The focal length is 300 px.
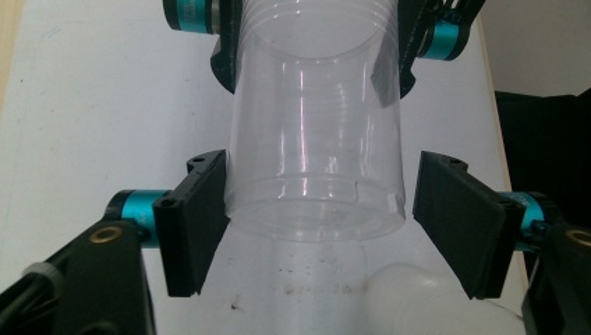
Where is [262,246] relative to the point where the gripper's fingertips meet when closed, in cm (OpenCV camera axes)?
(-3.9, 6.6, 16.3)

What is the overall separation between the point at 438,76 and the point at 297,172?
28.8 cm

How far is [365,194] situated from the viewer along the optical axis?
3.59 inches

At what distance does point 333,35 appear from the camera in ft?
0.31

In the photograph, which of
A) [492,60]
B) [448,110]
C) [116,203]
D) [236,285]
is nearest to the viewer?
[116,203]

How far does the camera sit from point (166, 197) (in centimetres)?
7.5

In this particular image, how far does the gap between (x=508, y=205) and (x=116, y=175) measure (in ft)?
1.03

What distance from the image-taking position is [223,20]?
10.6cm

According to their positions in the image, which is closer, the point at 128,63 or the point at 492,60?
the point at 128,63

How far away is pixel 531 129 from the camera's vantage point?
0.41 meters

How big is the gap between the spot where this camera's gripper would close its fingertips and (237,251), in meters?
0.19

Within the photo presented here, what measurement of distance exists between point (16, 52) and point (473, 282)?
451mm

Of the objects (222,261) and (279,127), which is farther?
(222,261)

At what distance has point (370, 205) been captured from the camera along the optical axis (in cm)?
9.2

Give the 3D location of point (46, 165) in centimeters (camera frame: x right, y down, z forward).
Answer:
(-24.3, -0.1, 29.4)

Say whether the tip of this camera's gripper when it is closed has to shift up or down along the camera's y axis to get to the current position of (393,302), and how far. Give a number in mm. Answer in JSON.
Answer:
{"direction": "down", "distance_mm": 82}

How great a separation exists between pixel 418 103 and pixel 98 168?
0.33 m

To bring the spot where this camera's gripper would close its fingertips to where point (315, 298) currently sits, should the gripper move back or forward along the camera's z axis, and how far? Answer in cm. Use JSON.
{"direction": "forward", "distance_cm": 15.3}

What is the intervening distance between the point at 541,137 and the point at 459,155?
20.0 centimetres

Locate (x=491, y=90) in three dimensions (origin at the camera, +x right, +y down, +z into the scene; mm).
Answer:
(204, -79, 310)

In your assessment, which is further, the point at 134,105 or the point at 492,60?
the point at 492,60

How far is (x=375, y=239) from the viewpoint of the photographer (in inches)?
10.88

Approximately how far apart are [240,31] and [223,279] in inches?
8.82

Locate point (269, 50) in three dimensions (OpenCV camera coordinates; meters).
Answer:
(-0.008, -0.037, 0.097)

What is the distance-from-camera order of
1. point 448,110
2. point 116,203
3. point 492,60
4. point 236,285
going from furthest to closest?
point 492,60
point 448,110
point 236,285
point 116,203

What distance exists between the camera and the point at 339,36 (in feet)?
0.31

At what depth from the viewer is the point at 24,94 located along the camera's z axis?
0.31 m
